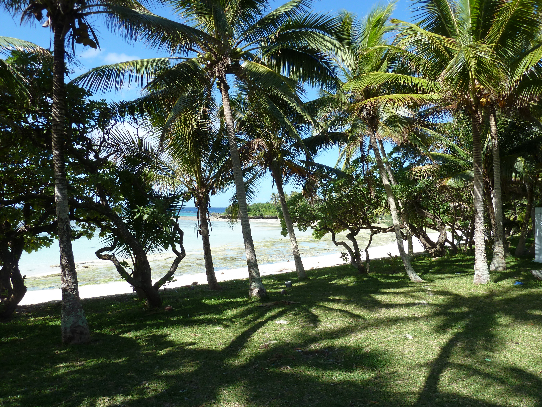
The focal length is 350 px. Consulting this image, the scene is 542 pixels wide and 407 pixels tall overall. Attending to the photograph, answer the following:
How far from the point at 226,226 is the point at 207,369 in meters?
70.1

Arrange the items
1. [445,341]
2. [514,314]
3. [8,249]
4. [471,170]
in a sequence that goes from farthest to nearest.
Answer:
[471,170], [8,249], [514,314], [445,341]

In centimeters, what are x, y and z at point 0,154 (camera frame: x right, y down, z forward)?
(-565, -101, 725)

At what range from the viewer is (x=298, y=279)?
40.6ft

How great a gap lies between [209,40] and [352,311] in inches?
250

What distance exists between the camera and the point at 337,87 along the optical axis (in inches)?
359

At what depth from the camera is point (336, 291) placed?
32.2ft

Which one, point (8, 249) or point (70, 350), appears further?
point (8, 249)

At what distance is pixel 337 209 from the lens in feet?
42.1

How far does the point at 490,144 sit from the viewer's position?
11.9 metres

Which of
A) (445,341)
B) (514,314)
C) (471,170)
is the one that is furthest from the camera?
(471,170)

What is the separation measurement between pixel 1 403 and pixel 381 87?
10.7 meters

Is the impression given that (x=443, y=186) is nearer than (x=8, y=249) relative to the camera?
No

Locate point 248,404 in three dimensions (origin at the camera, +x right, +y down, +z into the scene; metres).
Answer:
(-0.25, 2.24, 3.89)

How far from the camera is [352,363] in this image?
4.89 meters

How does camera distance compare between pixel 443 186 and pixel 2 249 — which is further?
pixel 443 186

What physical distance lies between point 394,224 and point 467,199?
629 centimetres

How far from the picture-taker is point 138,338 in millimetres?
6422

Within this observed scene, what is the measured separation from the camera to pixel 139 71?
8312mm

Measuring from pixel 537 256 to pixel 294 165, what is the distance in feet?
27.6

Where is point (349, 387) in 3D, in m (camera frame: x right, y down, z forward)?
(0.94, 2.20, 4.16)

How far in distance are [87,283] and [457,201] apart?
17.1 metres

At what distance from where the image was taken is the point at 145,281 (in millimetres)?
8016
